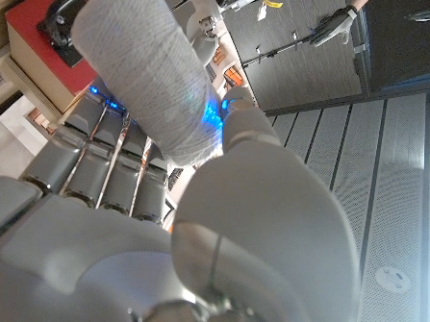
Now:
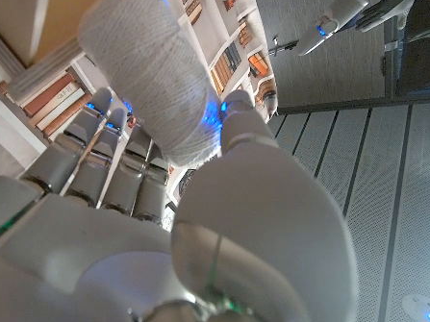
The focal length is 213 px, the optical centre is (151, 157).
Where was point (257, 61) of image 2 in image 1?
[232, 73]
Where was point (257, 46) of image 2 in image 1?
[230, 62]
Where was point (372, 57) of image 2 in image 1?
[345, 59]
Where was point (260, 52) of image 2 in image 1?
[233, 66]
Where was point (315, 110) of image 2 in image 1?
[301, 109]
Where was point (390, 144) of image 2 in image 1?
[367, 136]
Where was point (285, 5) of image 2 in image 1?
[263, 19]
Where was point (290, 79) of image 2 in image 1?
[275, 83]
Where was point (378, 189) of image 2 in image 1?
[357, 178]
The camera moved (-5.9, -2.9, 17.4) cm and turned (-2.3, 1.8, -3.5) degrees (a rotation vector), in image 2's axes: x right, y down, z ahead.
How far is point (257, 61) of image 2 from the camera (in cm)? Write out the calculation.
Match in image 1: (232, 73)
Lens distortion: small, but non-square pixels can throw off triangulation
Depth ≈ 98.4 cm
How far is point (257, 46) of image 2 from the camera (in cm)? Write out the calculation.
Match in image 1: (230, 62)
Lens distortion: small, but non-square pixels can throw off triangulation
Depth ≈ 96.8 cm
